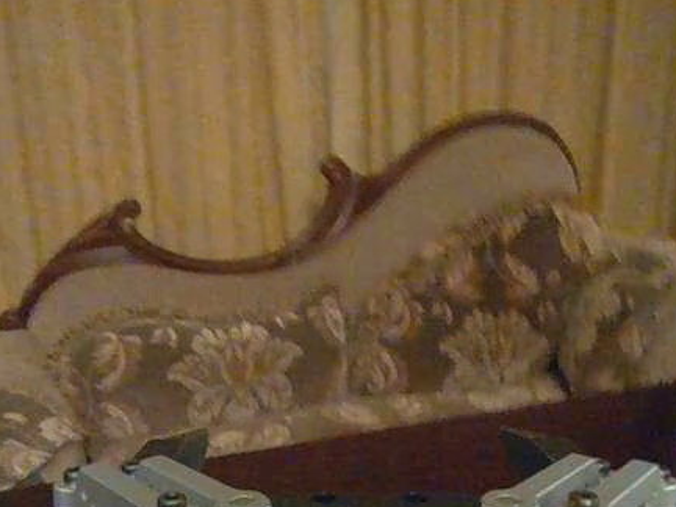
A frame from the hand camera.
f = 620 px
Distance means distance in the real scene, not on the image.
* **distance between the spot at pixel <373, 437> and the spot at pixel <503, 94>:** 7 feet.
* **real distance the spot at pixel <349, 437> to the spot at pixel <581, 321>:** 4 feet.
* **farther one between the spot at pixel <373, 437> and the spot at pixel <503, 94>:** The spot at pixel <503, 94>.
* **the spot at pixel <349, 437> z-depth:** 2 feet.
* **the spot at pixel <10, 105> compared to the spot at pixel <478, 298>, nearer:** The spot at pixel <478, 298>.
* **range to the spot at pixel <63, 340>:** 4 feet.
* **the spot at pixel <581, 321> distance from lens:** 5 feet.
